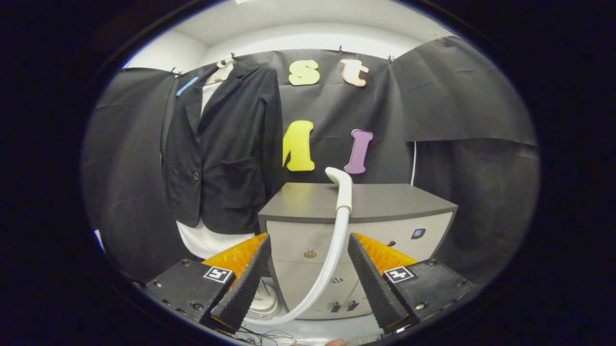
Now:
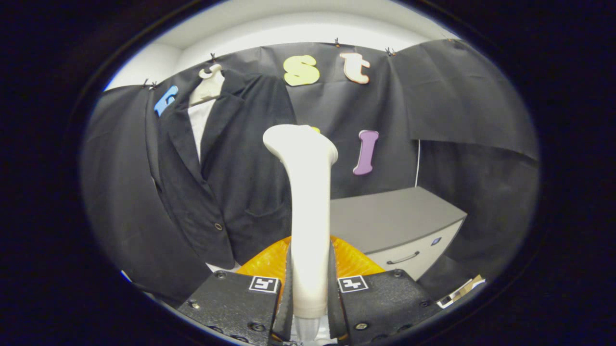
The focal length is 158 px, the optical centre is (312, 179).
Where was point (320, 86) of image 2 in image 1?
[319, 87]
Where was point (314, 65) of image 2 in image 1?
[315, 68]
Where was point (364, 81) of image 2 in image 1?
[360, 85]
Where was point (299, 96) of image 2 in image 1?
[299, 94]
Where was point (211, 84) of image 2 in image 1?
[223, 71]
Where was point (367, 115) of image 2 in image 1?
[363, 116]
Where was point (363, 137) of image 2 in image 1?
[356, 135]
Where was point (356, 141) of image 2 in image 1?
[349, 139]
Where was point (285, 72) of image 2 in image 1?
[290, 73]
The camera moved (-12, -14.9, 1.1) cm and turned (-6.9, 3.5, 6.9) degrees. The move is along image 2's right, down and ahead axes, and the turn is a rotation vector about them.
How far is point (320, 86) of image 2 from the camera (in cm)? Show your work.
In image 1: (319, 87)
Lens distortion: too large to triangulate
Depth ≈ 68.4 cm
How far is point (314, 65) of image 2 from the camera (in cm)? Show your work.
In image 1: (315, 68)
Lens distortion: too large to triangulate
Depth ≈ 63.3 cm
